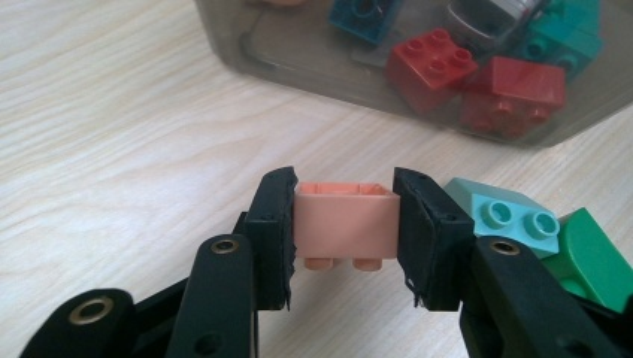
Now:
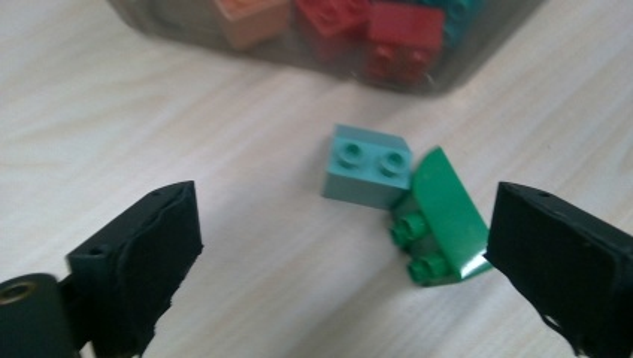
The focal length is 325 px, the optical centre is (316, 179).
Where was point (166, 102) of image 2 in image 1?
[265, 144]
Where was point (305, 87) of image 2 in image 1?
[405, 135]
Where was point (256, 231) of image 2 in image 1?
[375, 290]
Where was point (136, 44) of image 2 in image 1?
[230, 83]
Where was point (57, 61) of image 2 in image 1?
[150, 98]
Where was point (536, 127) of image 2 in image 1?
out of view
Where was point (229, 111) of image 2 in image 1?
[331, 157]
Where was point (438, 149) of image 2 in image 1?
[582, 211]
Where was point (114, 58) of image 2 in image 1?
[208, 97]
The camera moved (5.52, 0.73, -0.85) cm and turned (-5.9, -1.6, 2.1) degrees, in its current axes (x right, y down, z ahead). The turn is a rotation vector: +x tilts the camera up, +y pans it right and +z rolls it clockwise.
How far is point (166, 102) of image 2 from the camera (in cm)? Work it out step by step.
Same point in image 1: (265, 144)
Lens distortion: small
Without the rotation = (265, 144) rotated by (5.9, 1.6, -2.1) degrees = (272, 112)
Parallax in x = 272 - 166 = 106 px
Pixels from centre = 272 - 316 = -44 px
Depth = (focal length × move right - pixels from centre × move ahead) / parallax = (325 × 5.52 - (-44) × (-0.85)) / 106 = (1794 - 37.4) / 106 = 1756.6 / 106 = 16.6 cm
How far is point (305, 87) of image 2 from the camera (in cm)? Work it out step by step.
Same point in image 1: (405, 135)
Lens distortion: small
Without the rotation = (405, 135) rotated by (5.9, 1.6, -2.1) degrees = (414, 96)
Parallax in x = 414 - 305 = 109 px
Pixels from centre = 414 - 316 = 98 px
Depth = (focal length × move right - pixels from centre × move ahead) / parallax = (325 × 5.52 - 98 × (-0.85)) / 109 = (1794 - (-83.3)) / 109 = 1877.3 / 109 = 17.2 cm
